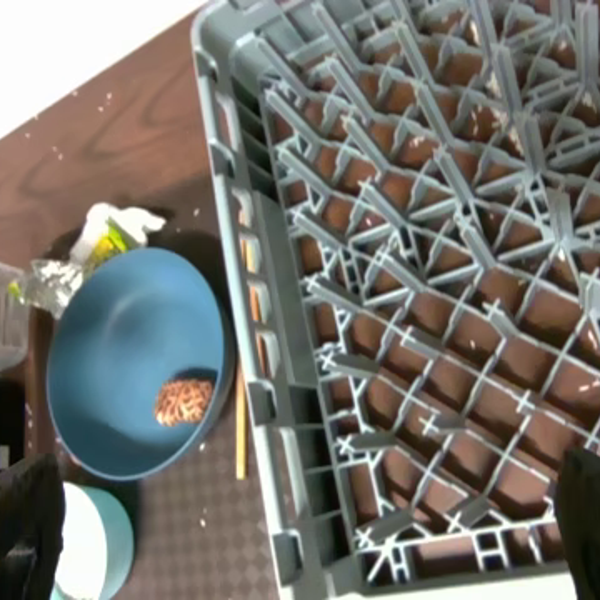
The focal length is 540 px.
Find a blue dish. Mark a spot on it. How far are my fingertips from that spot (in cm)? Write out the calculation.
Where the fingertips would meet: pixel (315, 495), depth ~ 9.5 cm
Blue dish: pixel (142, 334), depth ~ 53.5 cm
Forward = object depth - fingertip depth = 53.5 - 9.5 = 44.0 cm
Right of the fingertips ~ -17.2 cm
Down from the fingertips ~ 0.2 cm
Straight-line distance = sqrt(forward**2 + right**2 + down**2) = sqrt(44.0**2 + (-17.2)**2 + 0.2**2) = 47.2 cm
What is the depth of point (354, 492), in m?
0.408
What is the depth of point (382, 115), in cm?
44.9
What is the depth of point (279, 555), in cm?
32.5
